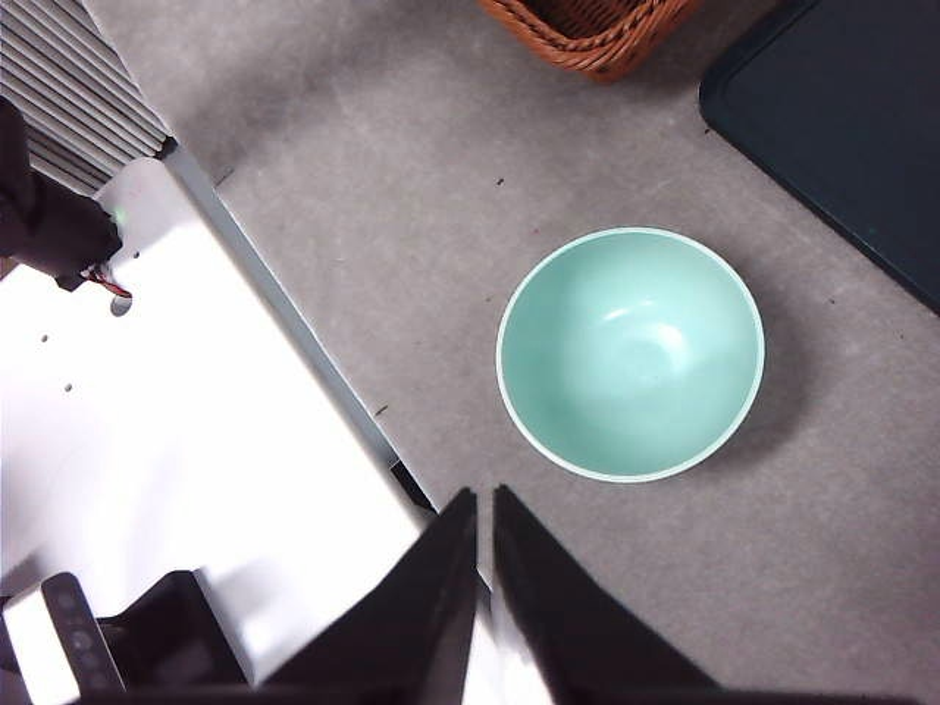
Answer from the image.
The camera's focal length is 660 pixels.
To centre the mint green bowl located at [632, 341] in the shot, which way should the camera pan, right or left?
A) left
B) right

B) right

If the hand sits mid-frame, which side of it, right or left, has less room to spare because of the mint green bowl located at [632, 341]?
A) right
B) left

A) right

